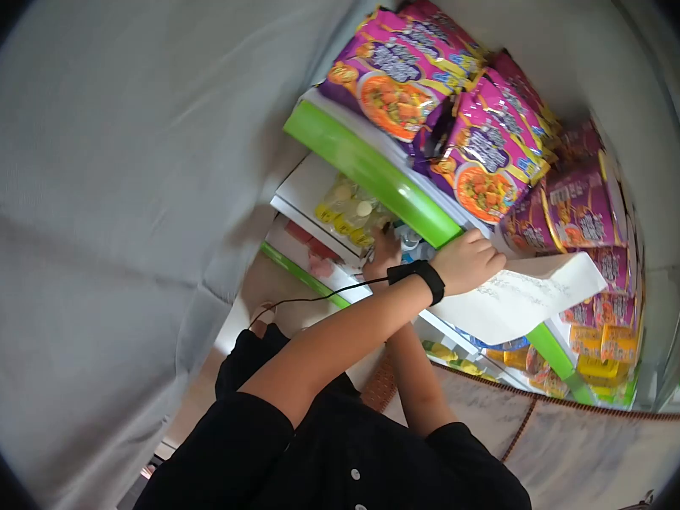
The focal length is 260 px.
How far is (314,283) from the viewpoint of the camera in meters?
1.244

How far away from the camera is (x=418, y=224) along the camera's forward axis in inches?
13.97

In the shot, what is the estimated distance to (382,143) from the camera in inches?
12.33

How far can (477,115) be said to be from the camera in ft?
0.832

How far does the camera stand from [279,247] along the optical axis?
119.8 centimetres

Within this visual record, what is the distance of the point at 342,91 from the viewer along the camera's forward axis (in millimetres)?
272

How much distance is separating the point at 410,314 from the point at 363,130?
249 millimetres

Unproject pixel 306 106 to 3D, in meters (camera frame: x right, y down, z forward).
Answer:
(-0.044, -0.193, 0.298)

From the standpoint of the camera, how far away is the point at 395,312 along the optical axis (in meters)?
0.324

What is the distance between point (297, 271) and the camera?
4.062 ft

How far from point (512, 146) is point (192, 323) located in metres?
0.717

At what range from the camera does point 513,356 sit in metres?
0.709

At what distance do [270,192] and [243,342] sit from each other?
1.493 feet

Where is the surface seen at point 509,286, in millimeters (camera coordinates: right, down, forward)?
(280, 53, 362)

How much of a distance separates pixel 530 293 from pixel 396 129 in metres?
0.346

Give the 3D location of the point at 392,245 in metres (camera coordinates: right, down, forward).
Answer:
(0.110, -0.020, 0.539)

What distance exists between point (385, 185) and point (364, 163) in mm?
42
